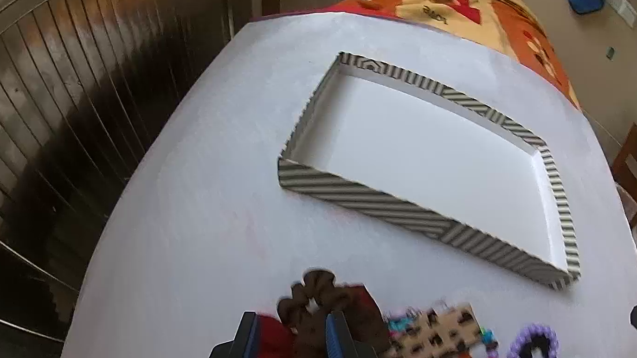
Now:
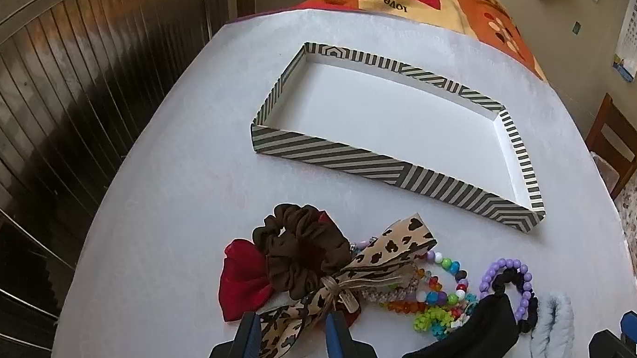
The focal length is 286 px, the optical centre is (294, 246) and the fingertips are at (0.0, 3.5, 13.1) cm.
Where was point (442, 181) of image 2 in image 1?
[486, 240]
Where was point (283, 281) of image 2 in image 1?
out of view
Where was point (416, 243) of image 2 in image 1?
[464, 341]
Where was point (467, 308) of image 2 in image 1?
out of view
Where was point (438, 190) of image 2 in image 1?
[480, 248]
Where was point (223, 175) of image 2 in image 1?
[242, 213]
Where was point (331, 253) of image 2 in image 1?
[366, 339]
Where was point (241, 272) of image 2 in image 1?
[261, 345]
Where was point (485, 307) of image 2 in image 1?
out of view
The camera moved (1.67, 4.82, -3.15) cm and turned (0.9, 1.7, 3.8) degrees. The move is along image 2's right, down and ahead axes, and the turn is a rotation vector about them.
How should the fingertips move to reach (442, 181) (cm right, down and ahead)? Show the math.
Match in image 1: (486, 240)
Lens distortion: too large to triangulate
Estimated depth ≈ 23.7 cm
Right of the camera ≈ 13.9 cm
Down from the camera ≈ -6.1 cm
Offset = (right, down, depth) - fingertips = (13.9, -6.1, 23.7) - (0.0, 3.5, 13.1) = (13.9, -9.6, 10.6) cm
Between the fingers? no
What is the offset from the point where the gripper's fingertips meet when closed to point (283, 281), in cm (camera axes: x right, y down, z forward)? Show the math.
Match in image 1: out of view, so can't triangulate
Estimated depth ≈ 18.3 cm
Right of the camera = (x - centre x) · depth / focal length = (283 - 294) · 18.3 / 286 = -0.7 cm
Down from the camera = (y - centre y) · depth / focal length = (281 - 246) · 18.3 / 286 = 2.2 cm
Offset = (right, down, depth) - fingertips = (-0.7, 2.2, 18.3) - (0.0, 3.5, 13.1) = (-0.7, -1.3, 5.2) cm
Between the fingers? no
